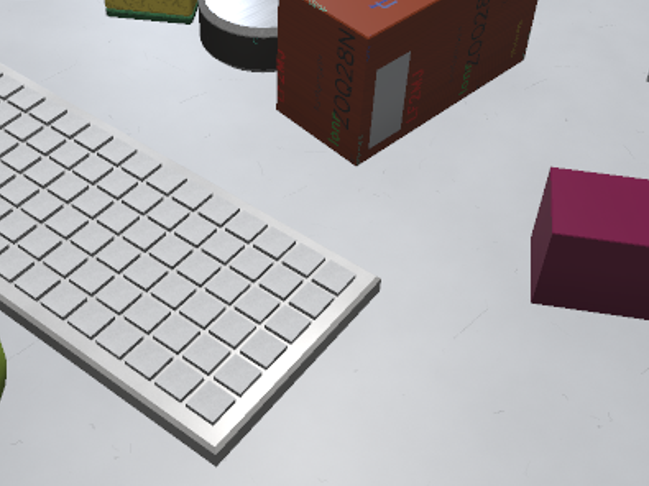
Estimate the true distance between the spot at pixel (x=211, y=22) and the block located at (x=618, y=245). (Unit: cm) Roughly 29.4 centimeters.
What depth would a depth sensor at the camera report for the block located at (x=618, y=245), in cm? About 47.9 centimeters from the camera.
90 centimeters — is the spot at pixel (x=347, y=337) closer than that to the camera? Yep.
The spot at pixel (x=87, y=53) vs the spot at pixel (x=390, y=481): how much deeper into the scene is the first, in cm? 20.4 centimeters behind.
